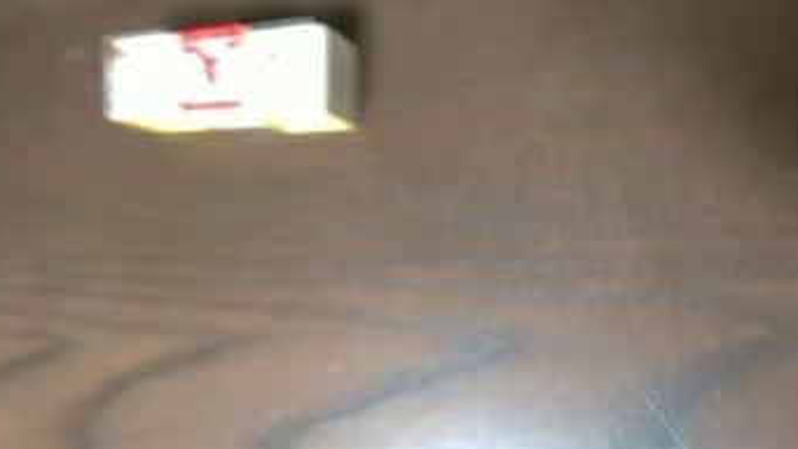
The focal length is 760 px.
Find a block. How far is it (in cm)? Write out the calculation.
Pixel: (230, 76)
Opposite edges: (106, 76), (356, 76)
Span in pixels = 356 - 106 = 250 px
Actual span: about 9.5 cm
Distance from the camera = focal length * actual span / span in pixels = 760 * 9.5 / 250 = 28.9 cm
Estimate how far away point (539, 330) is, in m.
0.257
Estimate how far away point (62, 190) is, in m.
0.332
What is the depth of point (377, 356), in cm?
27.8
